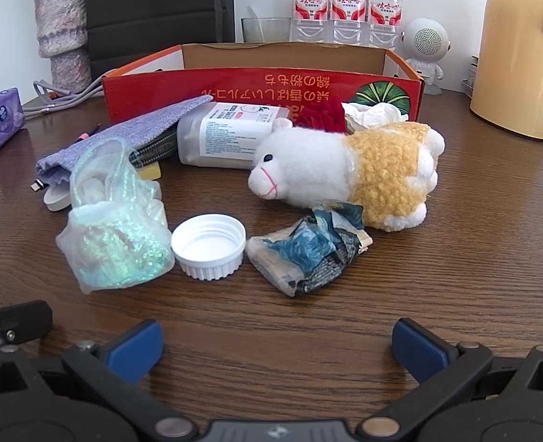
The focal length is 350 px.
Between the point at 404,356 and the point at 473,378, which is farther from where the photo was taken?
the point at 404,356

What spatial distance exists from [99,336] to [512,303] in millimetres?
223

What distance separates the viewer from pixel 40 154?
35.1 cm

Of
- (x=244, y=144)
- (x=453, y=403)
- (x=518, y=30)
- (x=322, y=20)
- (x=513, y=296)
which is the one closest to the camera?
(x=453, y=403)

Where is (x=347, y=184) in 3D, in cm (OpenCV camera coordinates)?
(4.3, -2.1, 19.9)

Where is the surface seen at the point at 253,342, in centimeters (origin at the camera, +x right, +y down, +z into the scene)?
(-0.8, 5.5, 15.2)

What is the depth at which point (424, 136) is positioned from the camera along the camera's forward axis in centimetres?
22.1

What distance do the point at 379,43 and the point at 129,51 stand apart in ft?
1.402

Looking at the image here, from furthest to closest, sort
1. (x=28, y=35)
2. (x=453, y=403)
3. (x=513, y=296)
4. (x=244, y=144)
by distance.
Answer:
(x=28, y=35) > (x=244, y=144) > (x=513, y=296) > (x=453, y=403)

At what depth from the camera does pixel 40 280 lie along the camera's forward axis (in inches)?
7.19

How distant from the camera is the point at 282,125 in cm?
26.4

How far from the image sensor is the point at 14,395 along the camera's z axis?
0.053 m

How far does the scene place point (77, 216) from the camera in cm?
13.0

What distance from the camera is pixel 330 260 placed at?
17.9cm

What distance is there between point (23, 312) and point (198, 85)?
0.868 feet

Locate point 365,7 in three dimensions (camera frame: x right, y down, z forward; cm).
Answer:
(15.3, -35.8, 49.5)

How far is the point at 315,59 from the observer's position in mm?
488

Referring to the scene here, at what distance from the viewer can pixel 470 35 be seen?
20.25 inches

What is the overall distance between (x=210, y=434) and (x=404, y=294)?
14.5 cm

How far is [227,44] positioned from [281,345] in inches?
18.92

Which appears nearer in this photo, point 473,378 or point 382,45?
point 473,378

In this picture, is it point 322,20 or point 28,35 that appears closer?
point 322,20

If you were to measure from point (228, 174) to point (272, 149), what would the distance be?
0.215ft
